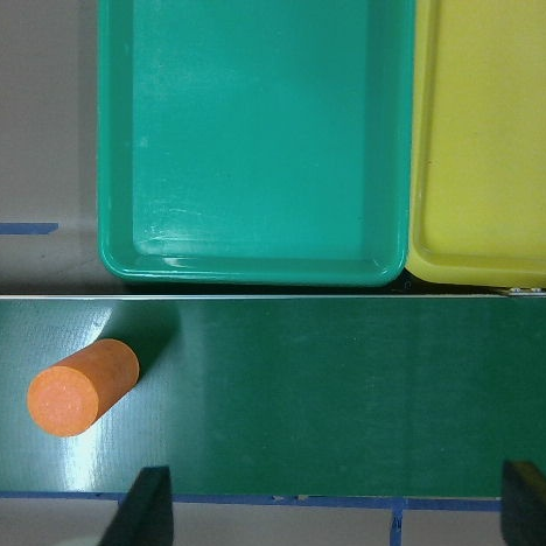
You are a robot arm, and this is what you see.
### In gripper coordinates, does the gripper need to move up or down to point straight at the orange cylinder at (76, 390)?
down

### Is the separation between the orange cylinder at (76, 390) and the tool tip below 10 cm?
no

